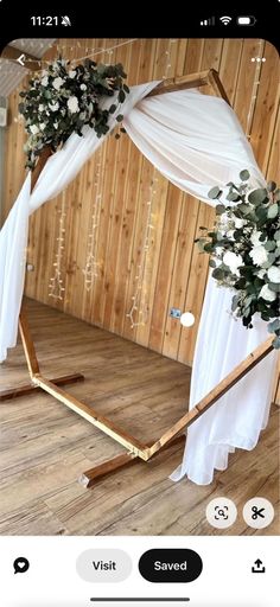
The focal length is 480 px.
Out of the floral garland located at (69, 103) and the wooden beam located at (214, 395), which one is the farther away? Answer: The floral garland is further.
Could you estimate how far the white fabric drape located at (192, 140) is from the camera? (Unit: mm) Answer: It's 2862 millimetres away.
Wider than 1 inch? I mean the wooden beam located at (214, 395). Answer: Yes
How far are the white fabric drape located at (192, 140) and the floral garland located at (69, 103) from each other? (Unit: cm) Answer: Approximately 85.7 centimetres.
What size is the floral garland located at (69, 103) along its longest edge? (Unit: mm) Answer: Roughly 823 millimetres at its longest.
